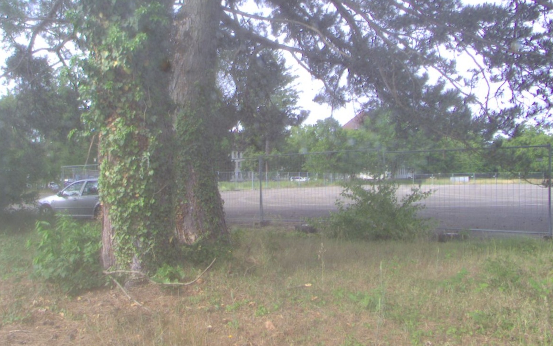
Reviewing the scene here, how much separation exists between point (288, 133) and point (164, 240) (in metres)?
10.5

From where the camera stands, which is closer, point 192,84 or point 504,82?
point 192,84

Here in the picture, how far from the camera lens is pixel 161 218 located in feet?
15.8

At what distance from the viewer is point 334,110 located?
13488 millimetres

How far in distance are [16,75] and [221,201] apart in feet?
22.3

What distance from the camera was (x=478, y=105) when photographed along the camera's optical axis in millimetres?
9080

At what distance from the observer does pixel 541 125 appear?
8.08m

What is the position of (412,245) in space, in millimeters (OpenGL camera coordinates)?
(2345, -1237, -8556)

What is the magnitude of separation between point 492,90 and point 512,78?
1.39 ft

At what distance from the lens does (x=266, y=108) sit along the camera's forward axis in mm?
13964

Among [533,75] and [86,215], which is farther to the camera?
[86,215]

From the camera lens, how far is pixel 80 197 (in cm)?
1388

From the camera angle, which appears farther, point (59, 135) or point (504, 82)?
point (59, 135)

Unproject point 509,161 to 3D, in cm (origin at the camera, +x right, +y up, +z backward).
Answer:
(417, 20, -904)

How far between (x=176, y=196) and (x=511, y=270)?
4.01 metres

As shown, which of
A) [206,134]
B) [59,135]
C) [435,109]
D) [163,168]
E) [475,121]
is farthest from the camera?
[59,135]

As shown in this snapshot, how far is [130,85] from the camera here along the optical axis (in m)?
4.56

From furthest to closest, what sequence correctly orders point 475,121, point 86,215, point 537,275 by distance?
point 86,215 > point 475,121 > point 537,275

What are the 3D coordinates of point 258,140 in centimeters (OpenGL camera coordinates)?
(-59, 100, -1493)

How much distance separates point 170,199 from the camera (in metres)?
4.90

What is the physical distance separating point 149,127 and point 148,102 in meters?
0.25

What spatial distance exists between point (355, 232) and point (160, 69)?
20.5ft

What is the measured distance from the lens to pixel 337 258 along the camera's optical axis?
658 centimetres
